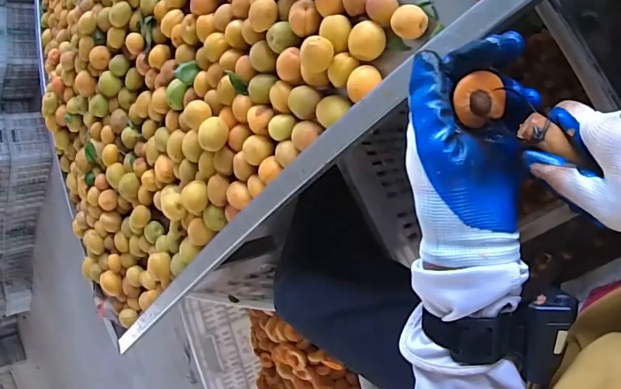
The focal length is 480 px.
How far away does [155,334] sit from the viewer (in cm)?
175.2

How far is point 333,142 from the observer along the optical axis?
46.5 centimetres

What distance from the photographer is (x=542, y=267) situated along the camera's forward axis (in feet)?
2.579

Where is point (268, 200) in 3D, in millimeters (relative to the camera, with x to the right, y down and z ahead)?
(-48, 7, 539)

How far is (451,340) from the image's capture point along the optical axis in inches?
12.28

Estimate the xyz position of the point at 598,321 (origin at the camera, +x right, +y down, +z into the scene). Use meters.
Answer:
(0.231, 0.112, 0.334)

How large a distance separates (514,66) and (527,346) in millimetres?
559

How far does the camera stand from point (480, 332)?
0.298 meters

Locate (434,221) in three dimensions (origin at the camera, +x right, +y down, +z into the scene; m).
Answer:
(0.079, 0.017, 0.300)

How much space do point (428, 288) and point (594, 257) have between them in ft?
1.815

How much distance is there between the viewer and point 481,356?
301 mm

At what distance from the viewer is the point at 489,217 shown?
29.7 cm

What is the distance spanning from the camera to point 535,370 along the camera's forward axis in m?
0.304

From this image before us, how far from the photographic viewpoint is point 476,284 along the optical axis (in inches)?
11.45
